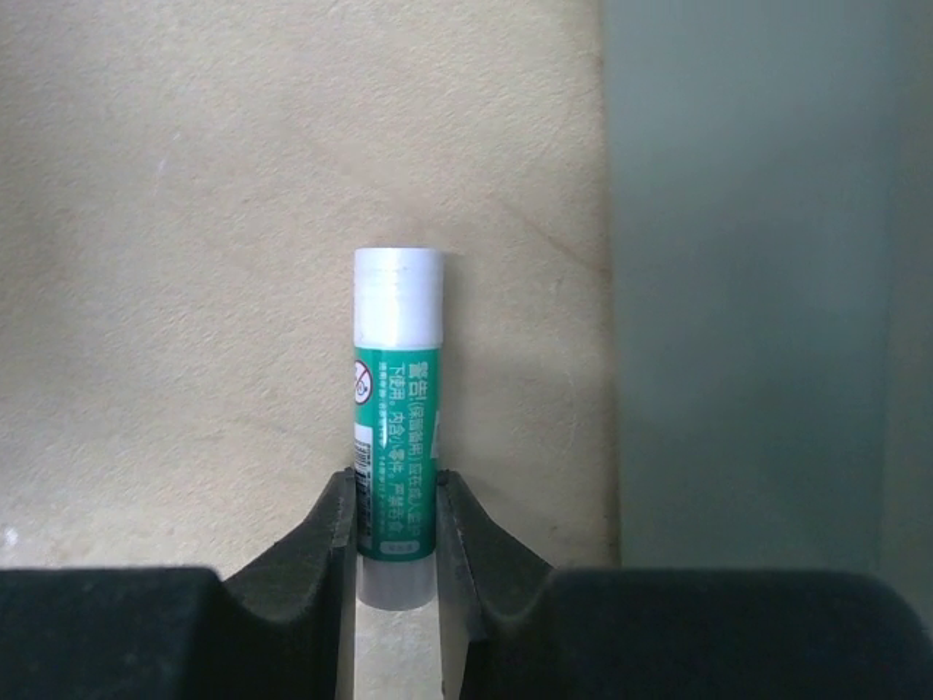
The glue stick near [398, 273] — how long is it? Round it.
It's 8 cm long.

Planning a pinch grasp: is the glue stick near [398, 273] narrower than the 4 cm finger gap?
yes

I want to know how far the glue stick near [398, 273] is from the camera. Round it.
I'd estimate 13 cm.

